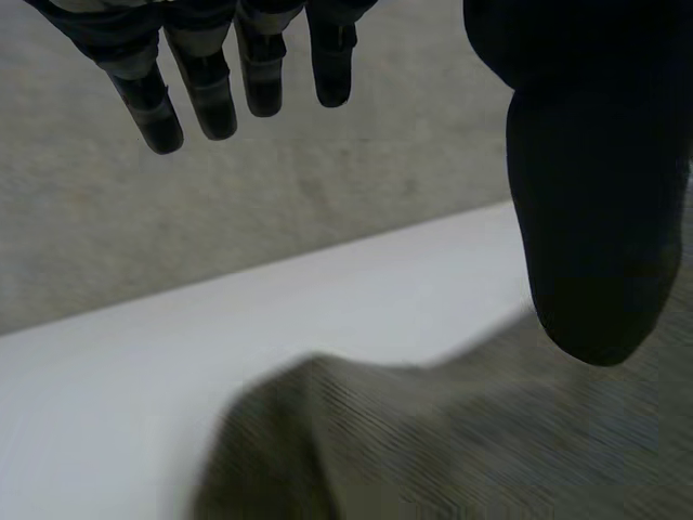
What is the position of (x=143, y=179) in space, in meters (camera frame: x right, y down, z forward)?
(-0.295, -0.122, 0.611)

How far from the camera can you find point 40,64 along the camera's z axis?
53.6 centimetres

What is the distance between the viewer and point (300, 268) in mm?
674

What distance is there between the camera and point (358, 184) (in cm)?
73.1

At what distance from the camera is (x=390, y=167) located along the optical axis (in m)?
0.744

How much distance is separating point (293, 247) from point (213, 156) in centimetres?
19.1

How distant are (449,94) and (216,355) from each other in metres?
0.585

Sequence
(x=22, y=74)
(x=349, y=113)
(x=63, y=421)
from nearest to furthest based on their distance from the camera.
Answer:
1. (x=63, y=421)
2. (x=22, y=74)
3. (x=349, y=113)

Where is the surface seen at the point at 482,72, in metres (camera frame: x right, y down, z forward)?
(0.243, -0.345, 0.760)

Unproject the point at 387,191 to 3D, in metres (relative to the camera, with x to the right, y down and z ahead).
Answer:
(0.070, -0.128, 0.753)

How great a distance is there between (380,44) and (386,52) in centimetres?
1.4

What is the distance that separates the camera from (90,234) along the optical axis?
60.5 centimetres

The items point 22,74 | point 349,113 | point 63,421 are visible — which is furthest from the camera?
point 349,113

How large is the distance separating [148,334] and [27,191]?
0.847ft

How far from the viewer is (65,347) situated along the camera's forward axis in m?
0.536

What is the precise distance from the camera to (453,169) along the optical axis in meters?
0.789

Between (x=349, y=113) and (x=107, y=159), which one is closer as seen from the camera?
(x=107, y=159)

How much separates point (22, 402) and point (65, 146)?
0.331 m

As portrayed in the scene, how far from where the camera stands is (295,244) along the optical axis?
2.352 feet

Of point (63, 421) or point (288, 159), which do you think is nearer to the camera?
point (63, 421)

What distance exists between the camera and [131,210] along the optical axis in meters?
0.616

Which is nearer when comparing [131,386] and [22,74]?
[131,386]

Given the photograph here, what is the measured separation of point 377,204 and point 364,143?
0.107 meters
